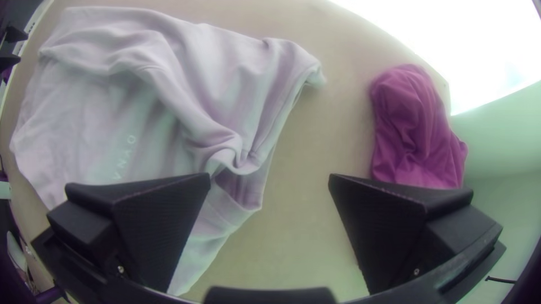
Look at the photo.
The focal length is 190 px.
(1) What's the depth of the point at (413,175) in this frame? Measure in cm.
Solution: 17.0 cm
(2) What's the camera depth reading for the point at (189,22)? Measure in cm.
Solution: 21.3 cm
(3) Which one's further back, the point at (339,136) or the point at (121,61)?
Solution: the point at (339,136)
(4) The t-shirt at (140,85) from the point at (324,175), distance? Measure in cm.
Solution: 23.6 cm
